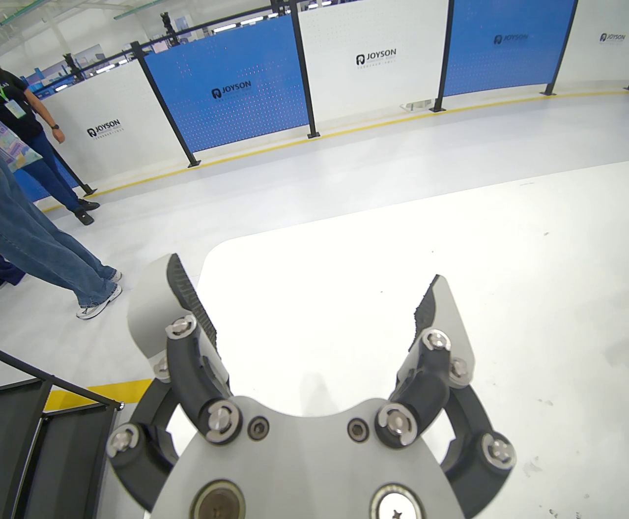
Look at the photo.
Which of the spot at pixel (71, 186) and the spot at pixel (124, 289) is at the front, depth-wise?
spot at pixel (124, 289)
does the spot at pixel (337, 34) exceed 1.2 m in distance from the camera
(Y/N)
Y
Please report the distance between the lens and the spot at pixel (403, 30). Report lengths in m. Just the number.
2.13
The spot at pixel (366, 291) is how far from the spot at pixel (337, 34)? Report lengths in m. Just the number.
2.86
